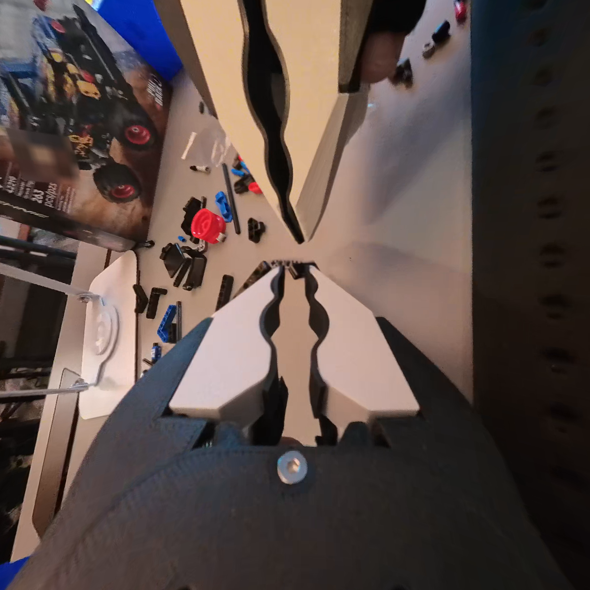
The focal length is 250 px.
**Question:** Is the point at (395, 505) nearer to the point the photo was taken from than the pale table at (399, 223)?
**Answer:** yes

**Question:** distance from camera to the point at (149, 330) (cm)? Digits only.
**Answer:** 31.1

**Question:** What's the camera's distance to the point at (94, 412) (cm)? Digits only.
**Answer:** 34.9

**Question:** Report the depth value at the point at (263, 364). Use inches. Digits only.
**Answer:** 3.0

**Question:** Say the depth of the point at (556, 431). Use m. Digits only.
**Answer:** 0.095

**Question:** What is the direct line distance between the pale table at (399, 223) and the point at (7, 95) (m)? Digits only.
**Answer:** 0.381

